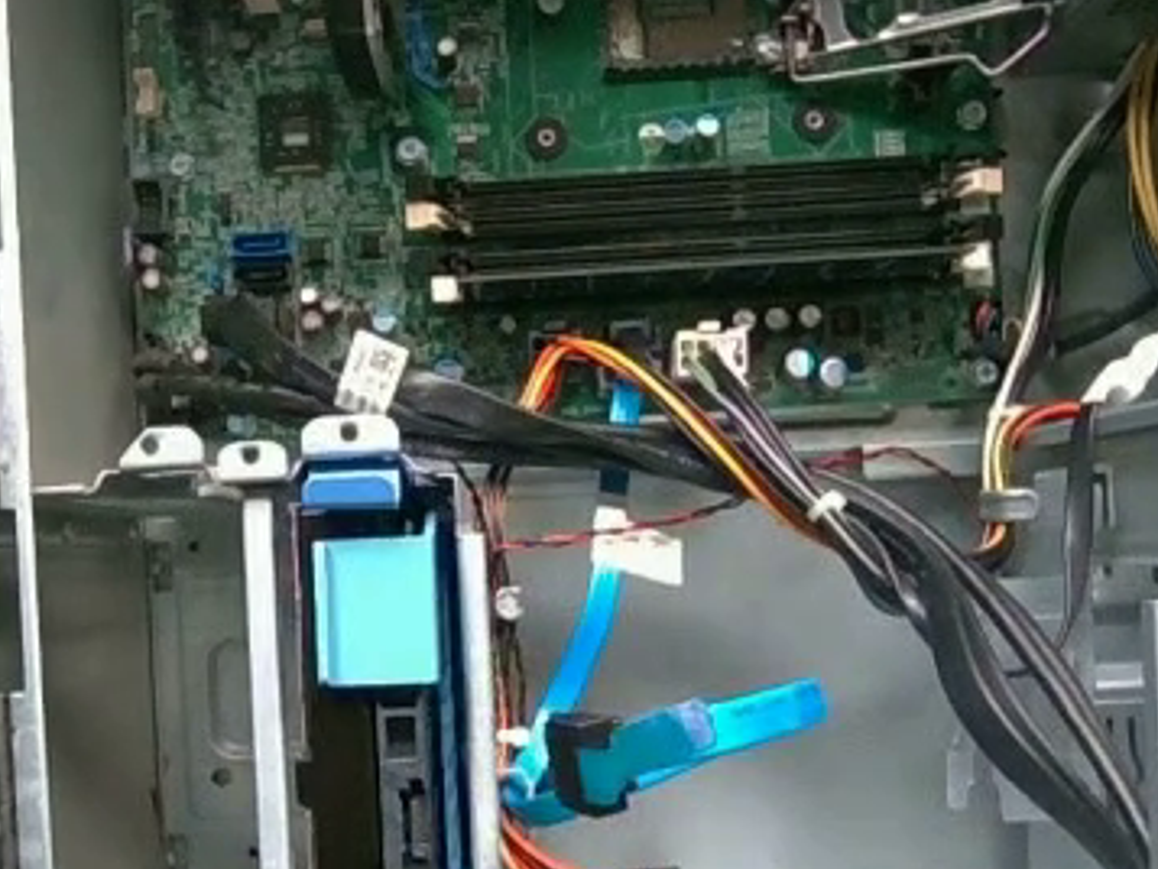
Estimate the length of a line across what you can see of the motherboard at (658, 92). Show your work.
Real size ≈ 24.1 cm
Opposite edges: (131, 92), (990, 92)
Apparent size = 990 − 131 = 859 px
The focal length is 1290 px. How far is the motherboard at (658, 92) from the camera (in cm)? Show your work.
Depth = focal length × real size ÷ apparent size = 1290 × 24.1 ÷ 859 = 36.2 cm
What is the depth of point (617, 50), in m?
0.360
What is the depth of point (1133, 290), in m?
0.362
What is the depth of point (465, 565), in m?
0.238
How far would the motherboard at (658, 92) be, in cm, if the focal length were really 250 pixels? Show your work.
Depth = focal length × real size ÷ apparent size = 250 × 24.1 ÷ 859 = 7.0 cm
